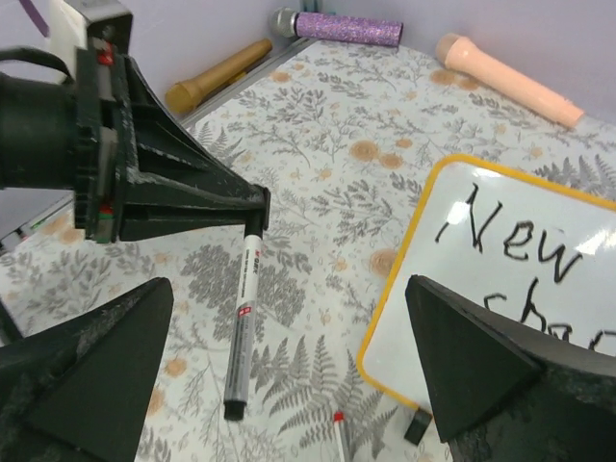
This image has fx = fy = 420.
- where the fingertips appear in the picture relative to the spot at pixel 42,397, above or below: above
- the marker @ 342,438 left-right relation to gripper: right
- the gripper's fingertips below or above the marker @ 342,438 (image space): above
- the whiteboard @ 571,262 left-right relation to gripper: right
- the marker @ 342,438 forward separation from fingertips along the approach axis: 0.014 m
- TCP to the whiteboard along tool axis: 0.086 m
